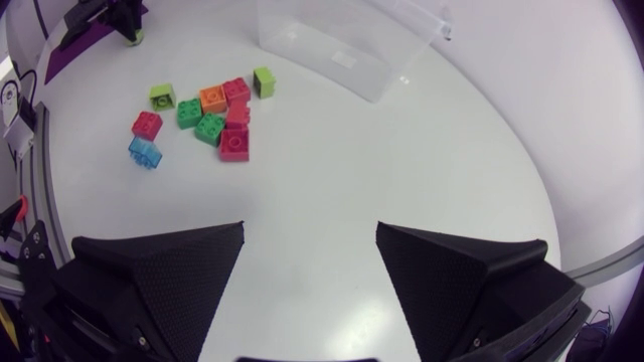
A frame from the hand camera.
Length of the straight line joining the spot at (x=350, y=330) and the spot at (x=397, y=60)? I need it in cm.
32.5 centimetres
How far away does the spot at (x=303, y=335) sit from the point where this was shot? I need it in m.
0.187 metres
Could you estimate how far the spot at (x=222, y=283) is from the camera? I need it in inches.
3.2 inches
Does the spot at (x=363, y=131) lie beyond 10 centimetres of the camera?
yes
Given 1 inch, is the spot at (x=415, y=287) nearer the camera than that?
no
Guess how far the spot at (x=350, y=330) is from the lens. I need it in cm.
19.8 centimetres
